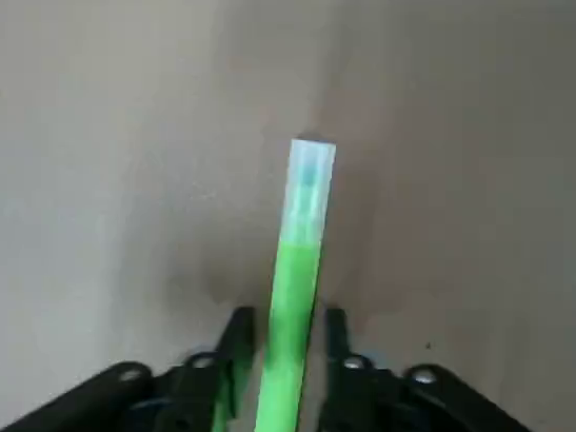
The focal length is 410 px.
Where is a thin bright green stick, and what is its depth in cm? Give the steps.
Position in the image: (295, 275)
Edges: (272, 290), (316, 296)
Apparent size = sqrt((316 - 272)^2 + (296 - 290)^2) = 44 px
True size ≈ 1.6 cm
Depth = focal length * true size / apparent size = 410 * 1.6 / 44 = 14.9 cm
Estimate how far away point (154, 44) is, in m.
0.137
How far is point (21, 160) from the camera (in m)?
0.143
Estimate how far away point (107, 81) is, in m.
0.139
